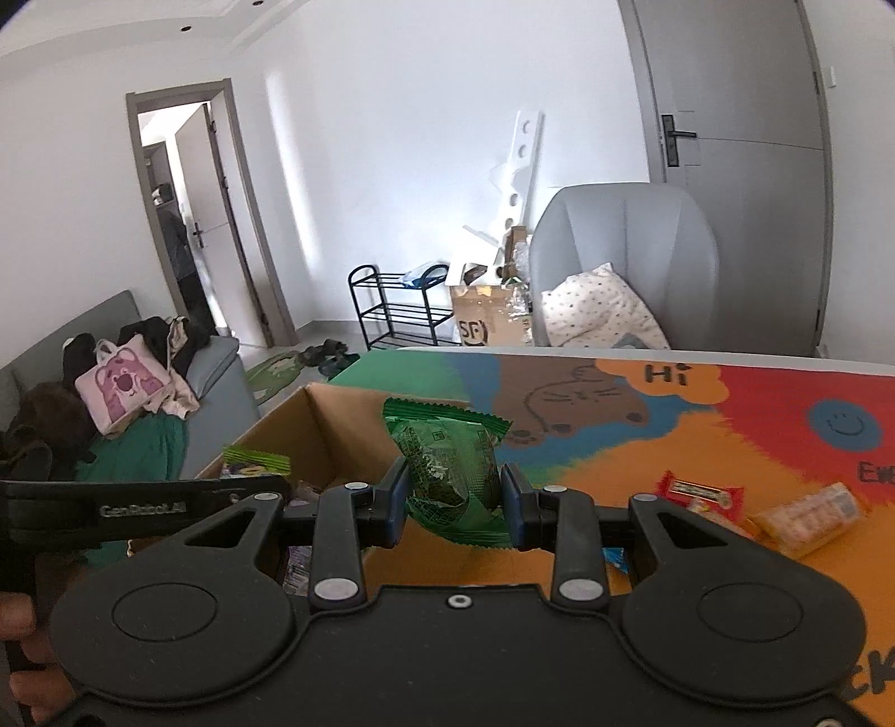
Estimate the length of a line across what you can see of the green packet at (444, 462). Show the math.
Real size ≈ 4.3 cm
Endpoints: (442, 535), (447, 405)
Size in pixels = √((447 - 442)² + (535 - 405)²) = 130 px
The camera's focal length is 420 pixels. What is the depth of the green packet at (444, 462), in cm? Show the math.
Depth = focal length × real size / size in pixels = 420 × 4.3 / 130 = 13.9 cm
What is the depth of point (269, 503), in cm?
8.4
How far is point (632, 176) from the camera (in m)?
1.61
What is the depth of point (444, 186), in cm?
203.9
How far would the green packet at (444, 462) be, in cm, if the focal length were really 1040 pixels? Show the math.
Depth = focal length × real size / size in pixels = 1040 × 4.3 / 130 = 34.4 cm
